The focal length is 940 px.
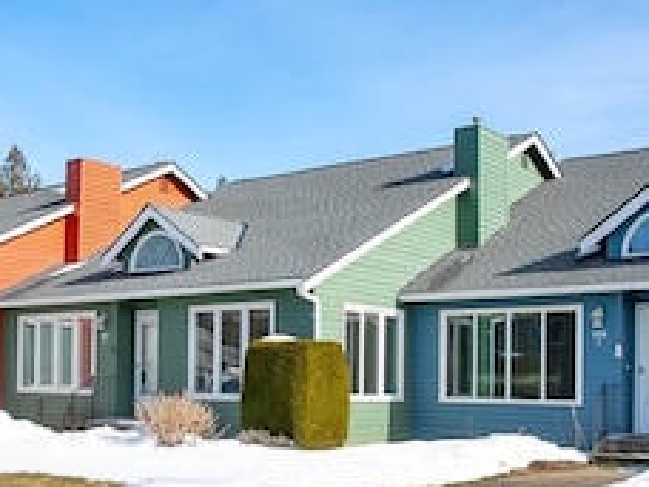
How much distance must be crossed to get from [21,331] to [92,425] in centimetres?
389

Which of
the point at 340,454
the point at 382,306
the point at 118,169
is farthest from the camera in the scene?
the point at 118,169

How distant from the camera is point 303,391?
15433 millimetres

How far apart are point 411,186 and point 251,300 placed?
5054 mm

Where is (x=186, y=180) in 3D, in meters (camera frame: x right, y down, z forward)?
(-3.89, -1.68, 26.14)

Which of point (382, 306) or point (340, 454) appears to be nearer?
point (340, 454)

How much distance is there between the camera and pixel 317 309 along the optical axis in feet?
54.9

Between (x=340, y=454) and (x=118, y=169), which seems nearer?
(x=340, y=454)

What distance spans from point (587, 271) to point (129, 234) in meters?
9.43

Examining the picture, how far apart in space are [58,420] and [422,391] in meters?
8.10

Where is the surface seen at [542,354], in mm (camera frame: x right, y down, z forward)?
(3765, 2020, 17153)

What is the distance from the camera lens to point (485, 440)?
15826 millimetres

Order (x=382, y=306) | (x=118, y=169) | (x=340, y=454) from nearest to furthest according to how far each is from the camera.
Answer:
(x=340, y=454)
(x=382, y=306)
(x=118, y=169)

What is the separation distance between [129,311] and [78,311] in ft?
5.75

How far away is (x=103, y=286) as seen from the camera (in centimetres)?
1966

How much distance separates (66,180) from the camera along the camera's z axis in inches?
956

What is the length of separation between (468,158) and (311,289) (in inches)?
227

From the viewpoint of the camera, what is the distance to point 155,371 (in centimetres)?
1916

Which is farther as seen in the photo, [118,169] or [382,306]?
[118,169]

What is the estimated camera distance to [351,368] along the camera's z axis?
17535 millimetres

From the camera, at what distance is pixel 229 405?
58.2ft

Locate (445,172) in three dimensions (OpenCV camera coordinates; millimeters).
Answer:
(2544, -1471, 21465)

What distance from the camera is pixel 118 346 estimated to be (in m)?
19.6
